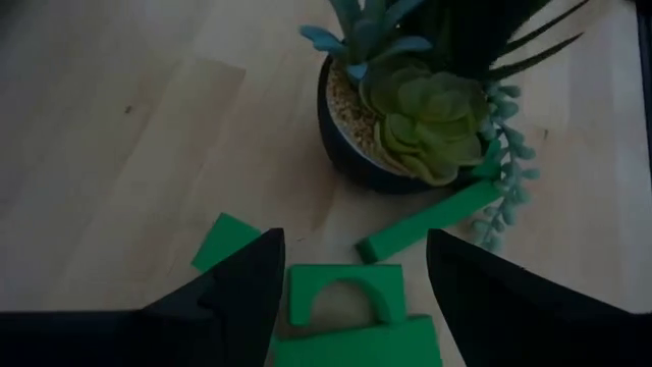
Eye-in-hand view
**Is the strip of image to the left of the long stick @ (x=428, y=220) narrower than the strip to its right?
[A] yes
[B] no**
[B] no

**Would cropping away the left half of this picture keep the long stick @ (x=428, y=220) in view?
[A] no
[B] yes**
[B] yes

